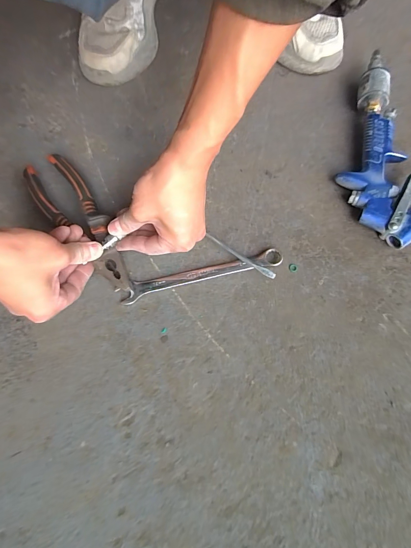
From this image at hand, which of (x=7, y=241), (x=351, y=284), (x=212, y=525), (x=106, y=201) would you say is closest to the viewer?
(x=7, y=241)

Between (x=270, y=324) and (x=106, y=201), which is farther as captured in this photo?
(x=106, y=201)

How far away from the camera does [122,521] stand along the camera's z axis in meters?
0.263

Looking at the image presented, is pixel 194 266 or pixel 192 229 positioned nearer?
pixel 192 229

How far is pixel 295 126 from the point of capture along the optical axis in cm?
41.5

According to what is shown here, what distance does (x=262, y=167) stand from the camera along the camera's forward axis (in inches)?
15.44

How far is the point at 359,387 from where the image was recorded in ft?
0.980

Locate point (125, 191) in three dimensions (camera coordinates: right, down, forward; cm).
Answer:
(-10.0, -10.4, 38.5)

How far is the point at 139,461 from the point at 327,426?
7.03 inches

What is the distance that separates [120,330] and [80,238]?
0.342 feet

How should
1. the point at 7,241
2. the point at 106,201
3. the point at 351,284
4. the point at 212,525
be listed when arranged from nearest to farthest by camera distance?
the point at 7,241
the point at 212,525
the point at 351,284
the point at 106,201

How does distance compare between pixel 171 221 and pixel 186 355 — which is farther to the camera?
pixel 186 355

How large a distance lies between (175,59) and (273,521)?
57.7 cm

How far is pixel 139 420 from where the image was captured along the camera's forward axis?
0.291m

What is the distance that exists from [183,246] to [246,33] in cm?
16.9

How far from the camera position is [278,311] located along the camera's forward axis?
0.323 metres

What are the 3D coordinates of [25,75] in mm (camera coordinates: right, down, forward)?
(-263, -290, 446)

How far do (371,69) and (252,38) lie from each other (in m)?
0.290

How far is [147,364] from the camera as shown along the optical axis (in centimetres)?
30.8

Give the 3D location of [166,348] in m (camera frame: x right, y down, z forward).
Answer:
(-0.040, 0.077, 0.314)

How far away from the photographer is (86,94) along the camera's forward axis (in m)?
0.435

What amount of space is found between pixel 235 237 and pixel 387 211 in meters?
0.169

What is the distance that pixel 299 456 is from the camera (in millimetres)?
280
